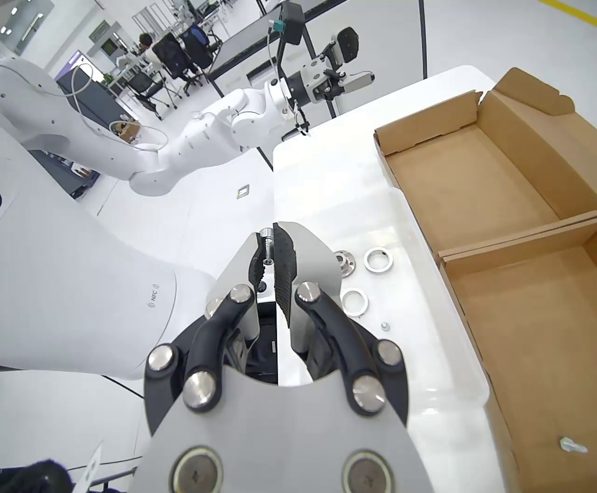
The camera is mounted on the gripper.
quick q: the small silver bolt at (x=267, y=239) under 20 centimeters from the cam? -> Yes.
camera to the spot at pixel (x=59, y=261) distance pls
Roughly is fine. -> 27 centimeters.
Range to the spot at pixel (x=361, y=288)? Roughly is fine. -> 40 centimeters.
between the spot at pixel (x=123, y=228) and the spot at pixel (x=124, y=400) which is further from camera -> The spot at pixel (x=123, y=228).
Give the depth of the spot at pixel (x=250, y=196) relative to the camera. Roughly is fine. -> 173 centimeters.
